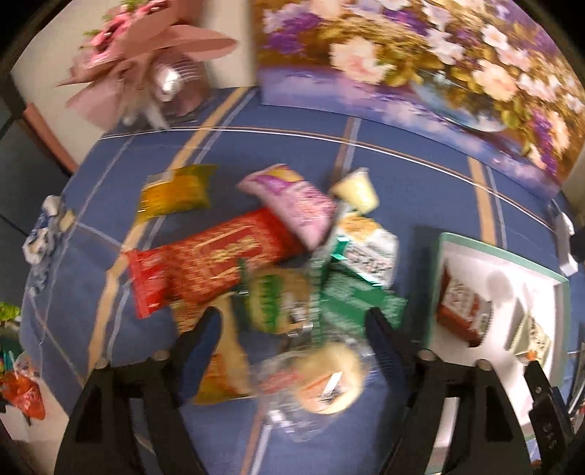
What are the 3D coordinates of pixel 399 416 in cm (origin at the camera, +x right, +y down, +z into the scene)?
(9.8, 15.1, 14.5)

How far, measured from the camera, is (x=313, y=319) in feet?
0.500

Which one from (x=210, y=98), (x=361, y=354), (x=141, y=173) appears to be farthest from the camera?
(x=210, y=98)

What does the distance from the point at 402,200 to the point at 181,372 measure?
0.834 ft

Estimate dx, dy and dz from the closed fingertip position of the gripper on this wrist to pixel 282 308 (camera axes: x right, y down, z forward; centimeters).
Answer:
(-0.6, 0.6, 2.7)

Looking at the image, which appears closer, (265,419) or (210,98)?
(265,419)

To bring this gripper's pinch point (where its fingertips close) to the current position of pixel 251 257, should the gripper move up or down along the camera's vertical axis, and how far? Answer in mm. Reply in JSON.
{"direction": "up", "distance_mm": 29}

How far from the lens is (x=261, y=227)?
0.209 m

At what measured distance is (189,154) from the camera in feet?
0.955

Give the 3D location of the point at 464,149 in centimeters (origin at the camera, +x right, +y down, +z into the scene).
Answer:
(27.5, -16.1, 24.9)

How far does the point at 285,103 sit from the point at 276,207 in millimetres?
233

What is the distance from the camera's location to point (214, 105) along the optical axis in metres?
0.345

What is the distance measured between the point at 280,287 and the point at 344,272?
5.4cm

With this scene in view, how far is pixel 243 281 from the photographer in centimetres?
17.8

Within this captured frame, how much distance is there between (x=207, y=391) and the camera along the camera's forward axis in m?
0.139

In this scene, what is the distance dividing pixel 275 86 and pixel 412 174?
0.249 m

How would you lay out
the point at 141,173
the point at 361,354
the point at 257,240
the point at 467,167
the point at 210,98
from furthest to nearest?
the point at 210,98 → the point at 141,173 → the point at 467,167 → the point at 257,240 → the point at 361,354

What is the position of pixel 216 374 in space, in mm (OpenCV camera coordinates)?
(-57, 94, 145)

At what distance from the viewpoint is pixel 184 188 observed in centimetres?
22.0

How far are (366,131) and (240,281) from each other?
0.266 meters

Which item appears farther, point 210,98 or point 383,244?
point 210,98

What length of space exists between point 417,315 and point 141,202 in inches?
12.75

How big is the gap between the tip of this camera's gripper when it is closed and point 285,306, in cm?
2.6

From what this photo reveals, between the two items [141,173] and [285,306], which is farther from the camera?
[141,173]

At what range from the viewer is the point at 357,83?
0.245 m

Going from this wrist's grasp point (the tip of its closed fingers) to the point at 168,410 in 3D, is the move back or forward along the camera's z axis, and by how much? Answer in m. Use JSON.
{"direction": "back", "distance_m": 0.086}

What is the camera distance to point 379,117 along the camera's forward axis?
277 mm
